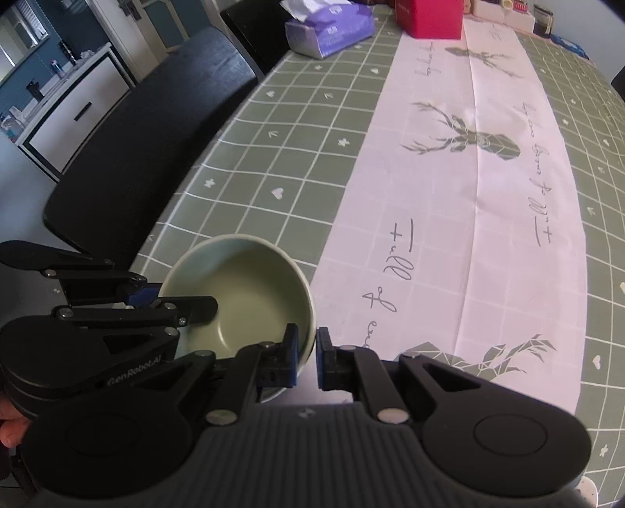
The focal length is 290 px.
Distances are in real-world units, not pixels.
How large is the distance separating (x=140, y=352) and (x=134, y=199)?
315 mm

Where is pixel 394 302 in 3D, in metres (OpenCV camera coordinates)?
(0.077, 0.035, 0.252)

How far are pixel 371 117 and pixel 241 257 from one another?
29.5cm

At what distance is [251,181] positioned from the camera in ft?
1.121

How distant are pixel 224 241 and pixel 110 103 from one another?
184.3cm

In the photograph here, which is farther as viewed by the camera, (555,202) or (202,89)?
(202,89)

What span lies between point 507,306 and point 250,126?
39.6 cm

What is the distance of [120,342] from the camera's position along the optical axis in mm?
100

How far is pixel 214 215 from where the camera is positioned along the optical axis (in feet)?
1.089

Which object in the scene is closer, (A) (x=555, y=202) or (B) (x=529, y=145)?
(A) (x=555, y=202)

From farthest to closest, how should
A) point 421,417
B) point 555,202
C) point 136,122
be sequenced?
1. point 136,122
2. point 555,202
3. point 421,417

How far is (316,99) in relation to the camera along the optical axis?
389mm

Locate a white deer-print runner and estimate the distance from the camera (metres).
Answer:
(468, 218), 0.268 metres

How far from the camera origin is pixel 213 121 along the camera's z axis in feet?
1.401

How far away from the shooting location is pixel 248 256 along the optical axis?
0.544ft

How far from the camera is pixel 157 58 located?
132.2cm

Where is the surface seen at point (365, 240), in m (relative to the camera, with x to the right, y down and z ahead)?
(0.056, -0.023, 0.282)

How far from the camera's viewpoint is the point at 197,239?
0.323 meters
